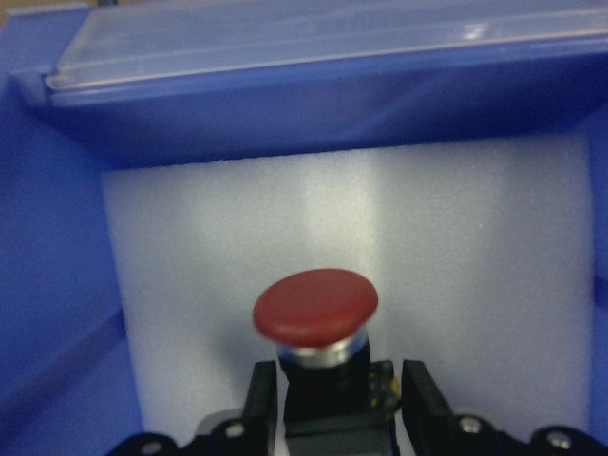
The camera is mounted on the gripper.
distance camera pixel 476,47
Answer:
Approx. 11.6 centimeters
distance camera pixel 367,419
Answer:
Approx. 12.7 centimeters
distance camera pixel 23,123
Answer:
Approx. 11.9 centimeters
